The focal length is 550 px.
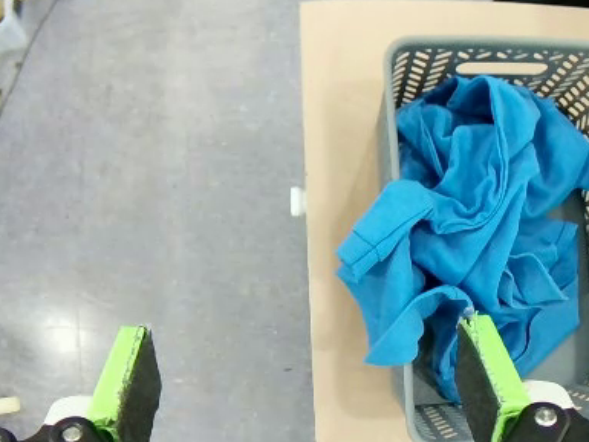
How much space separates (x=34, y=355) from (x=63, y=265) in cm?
25.8

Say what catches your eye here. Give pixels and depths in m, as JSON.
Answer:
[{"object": "bright blue garment", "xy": [476, 214], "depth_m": 0.387}]

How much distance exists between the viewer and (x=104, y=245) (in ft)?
4.51

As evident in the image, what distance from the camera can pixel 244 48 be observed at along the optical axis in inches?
56.95

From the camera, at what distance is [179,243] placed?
1367 millimetres

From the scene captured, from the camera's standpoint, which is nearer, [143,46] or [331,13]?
[331,13]

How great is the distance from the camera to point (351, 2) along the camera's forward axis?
53.8 cm

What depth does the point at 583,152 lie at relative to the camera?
44.2 centimetres

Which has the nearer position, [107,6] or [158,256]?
[158,256]

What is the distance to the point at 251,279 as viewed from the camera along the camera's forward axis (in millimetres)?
1345

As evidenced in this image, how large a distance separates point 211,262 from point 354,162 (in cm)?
89.8

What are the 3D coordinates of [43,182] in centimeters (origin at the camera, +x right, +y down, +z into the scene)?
(-68.9, -9.4, 141.1)

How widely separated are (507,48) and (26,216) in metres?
1.35

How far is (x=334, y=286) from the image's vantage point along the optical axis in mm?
494

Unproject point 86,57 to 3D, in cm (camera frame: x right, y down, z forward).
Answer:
(-60.4, -45.7, 146.5)

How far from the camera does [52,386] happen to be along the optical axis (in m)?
1.32

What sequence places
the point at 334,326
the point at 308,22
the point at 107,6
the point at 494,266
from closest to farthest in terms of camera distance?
the point at 494,266 < the point at 334,326 < the point at 308,22 < the point at 107,6

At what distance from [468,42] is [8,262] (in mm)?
1370
